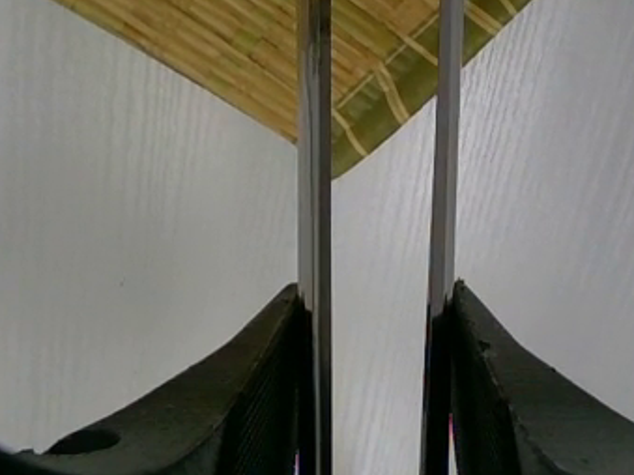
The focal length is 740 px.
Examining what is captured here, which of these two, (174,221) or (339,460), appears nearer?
(174,221)

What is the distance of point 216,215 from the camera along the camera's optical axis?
0.26 meters

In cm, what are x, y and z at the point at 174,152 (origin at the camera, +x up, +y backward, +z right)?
(2.8, -24.8, -4.7)

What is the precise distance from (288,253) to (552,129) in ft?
0.33

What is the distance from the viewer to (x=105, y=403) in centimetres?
30.1

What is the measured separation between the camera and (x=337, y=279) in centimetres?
26.8

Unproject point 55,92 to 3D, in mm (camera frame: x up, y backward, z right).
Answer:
(47, -240, -83)

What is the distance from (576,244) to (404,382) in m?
0.09

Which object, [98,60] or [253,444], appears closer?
[253,444]

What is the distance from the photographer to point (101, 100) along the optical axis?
0.24 m

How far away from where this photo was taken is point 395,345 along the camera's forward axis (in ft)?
0.92

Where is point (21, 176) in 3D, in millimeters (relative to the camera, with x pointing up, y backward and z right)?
(21, -255, -98)

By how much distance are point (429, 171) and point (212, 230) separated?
0.257 feet

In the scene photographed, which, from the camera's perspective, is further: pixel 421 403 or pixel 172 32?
pixel 421 403

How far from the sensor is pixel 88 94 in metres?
0.24

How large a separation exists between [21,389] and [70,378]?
0.066ft

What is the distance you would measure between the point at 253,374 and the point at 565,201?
18.1cm

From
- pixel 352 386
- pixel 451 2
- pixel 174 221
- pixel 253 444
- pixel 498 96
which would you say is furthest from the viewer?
pixel 352 386

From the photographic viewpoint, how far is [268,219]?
10.16 inches

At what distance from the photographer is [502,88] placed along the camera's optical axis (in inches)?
9.08

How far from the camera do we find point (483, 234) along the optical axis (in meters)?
0.26

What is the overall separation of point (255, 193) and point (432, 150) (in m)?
0.06

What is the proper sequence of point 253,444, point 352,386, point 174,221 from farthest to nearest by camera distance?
point 352,386 → point 174,221 → point 253,444
